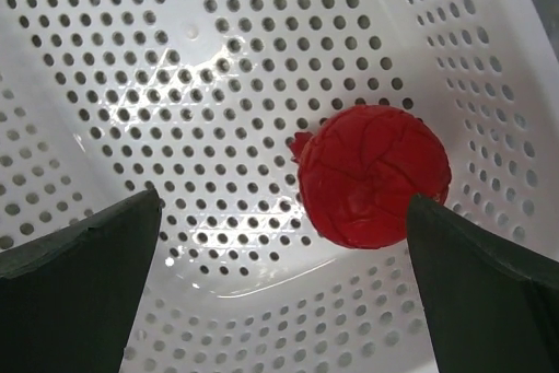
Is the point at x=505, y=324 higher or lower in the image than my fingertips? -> lower
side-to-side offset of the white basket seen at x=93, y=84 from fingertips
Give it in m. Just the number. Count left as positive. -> +0.108
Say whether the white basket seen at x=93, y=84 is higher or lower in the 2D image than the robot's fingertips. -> higher
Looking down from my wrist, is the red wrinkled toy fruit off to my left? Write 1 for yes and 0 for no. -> 0
